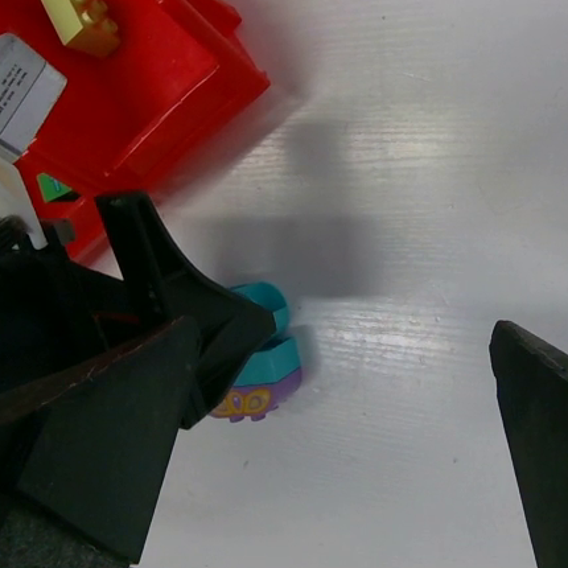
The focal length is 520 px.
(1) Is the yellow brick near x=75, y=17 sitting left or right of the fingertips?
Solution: Left
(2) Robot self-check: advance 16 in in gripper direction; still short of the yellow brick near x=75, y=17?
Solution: Nope
